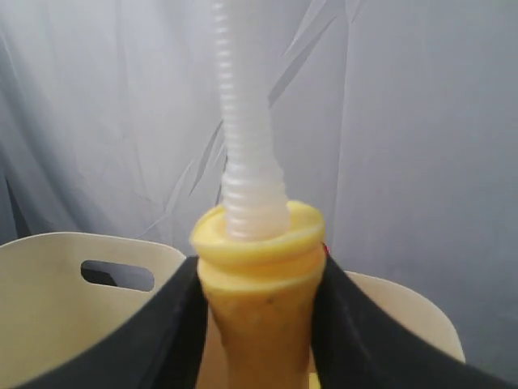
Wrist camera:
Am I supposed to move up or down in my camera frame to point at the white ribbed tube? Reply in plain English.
That's a move up.
